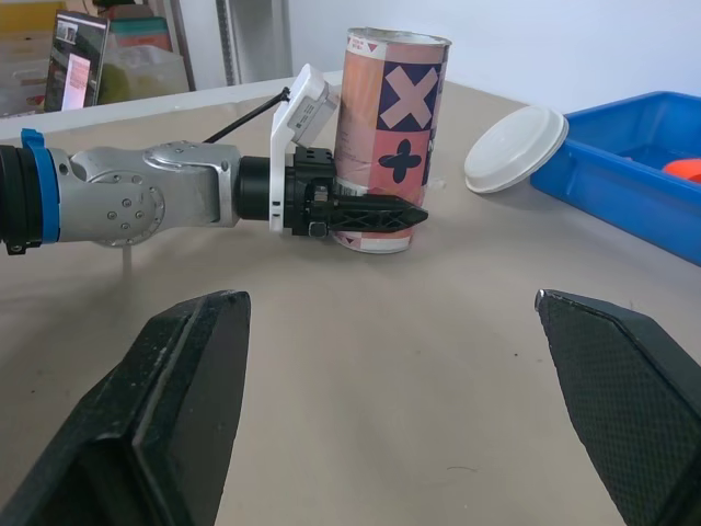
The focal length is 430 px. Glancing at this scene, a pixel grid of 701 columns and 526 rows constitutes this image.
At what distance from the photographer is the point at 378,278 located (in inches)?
12.15

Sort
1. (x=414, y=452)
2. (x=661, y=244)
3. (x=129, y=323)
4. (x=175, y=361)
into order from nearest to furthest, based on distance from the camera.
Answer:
(x=175, y=361)
(x=414, y=452)
(x=129, y=323)
(x=661, y=244)

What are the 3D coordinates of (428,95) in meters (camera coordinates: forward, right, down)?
(0.278, 0.051, -0.109)

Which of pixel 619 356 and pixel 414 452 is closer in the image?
pixel 619 356

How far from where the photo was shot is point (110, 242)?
285 mm

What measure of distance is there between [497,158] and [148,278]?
32.3 cm

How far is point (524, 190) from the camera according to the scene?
43.0cm

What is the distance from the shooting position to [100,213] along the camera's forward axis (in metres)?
0.26

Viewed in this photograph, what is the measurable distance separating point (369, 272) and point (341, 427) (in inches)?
5.12

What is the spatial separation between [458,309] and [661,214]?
0.20 meters

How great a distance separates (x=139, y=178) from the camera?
0.27m

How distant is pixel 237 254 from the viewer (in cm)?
33.1

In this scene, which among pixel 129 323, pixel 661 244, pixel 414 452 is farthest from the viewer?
pixel 661 244

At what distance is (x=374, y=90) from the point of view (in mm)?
267

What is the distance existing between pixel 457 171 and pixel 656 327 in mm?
409

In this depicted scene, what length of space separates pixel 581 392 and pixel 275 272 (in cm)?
25.2

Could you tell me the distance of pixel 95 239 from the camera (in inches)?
10.85

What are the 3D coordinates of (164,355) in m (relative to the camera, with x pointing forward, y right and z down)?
(0.065, -0.028, 0.014)

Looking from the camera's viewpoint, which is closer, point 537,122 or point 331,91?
point 331,91

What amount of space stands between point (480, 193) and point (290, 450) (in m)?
0.31

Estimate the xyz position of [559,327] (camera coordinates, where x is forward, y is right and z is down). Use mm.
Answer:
(91, 45, 14)

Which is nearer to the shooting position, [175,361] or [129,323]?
[175,361]

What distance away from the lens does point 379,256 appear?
13.04 inches
